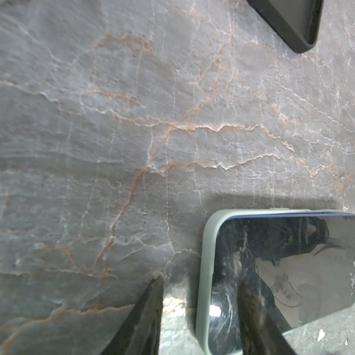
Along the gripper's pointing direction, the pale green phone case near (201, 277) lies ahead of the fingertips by 1 cm.
